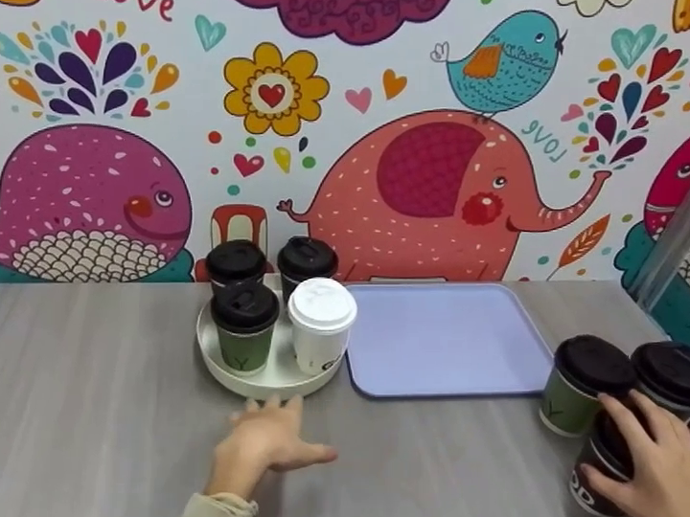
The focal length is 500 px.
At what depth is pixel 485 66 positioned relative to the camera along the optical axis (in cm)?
69.2

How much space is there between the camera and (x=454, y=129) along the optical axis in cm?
74.3

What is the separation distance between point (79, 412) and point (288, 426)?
32.1 cm

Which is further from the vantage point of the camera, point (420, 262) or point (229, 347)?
point (420, 262)

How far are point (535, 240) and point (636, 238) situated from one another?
0.558 ft

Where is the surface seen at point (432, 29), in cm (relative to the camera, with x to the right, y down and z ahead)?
(11.0, -29.2, 65.3)

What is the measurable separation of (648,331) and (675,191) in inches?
8.99

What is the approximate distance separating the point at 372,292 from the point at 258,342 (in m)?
0.26

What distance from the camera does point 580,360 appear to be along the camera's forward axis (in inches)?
25.10

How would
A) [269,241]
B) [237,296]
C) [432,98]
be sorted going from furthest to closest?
[269,241] > [432,98] > [237,296]

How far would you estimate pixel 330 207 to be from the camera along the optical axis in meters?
0.80

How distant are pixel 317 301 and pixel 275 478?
21.7 cm

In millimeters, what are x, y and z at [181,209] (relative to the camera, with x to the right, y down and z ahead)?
(-257, -77, 757)

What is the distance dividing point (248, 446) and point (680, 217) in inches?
31.62

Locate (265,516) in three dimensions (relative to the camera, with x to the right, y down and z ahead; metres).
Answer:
(-0.090, 0.287, 0.556)

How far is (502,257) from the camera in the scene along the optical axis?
909 mm

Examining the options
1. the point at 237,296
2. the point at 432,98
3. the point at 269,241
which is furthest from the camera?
the point at 269,241

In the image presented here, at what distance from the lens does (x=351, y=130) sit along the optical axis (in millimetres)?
719

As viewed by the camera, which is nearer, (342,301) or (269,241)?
(342,301)

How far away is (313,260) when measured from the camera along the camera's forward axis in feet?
2.33

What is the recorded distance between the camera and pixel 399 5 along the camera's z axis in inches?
24.63

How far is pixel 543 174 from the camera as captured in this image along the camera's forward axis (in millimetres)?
813

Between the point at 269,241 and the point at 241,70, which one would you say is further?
the point at 269,241
